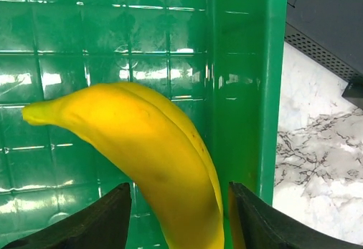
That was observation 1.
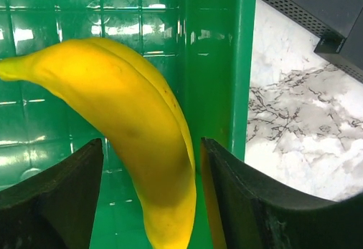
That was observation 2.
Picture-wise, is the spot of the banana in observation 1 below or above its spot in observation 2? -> below
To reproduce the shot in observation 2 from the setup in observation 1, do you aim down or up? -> down
